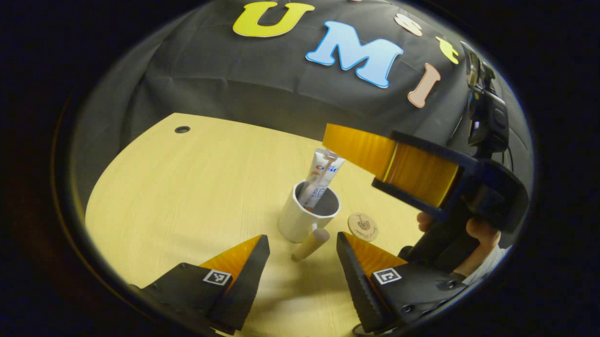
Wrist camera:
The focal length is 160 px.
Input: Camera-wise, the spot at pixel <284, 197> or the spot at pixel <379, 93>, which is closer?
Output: the spot at pixel <284, 197>
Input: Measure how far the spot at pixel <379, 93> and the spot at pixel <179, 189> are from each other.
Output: roughly 82 cm
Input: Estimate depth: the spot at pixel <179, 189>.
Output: roughly 25 cm
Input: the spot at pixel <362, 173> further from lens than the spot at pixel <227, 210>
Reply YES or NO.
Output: YES
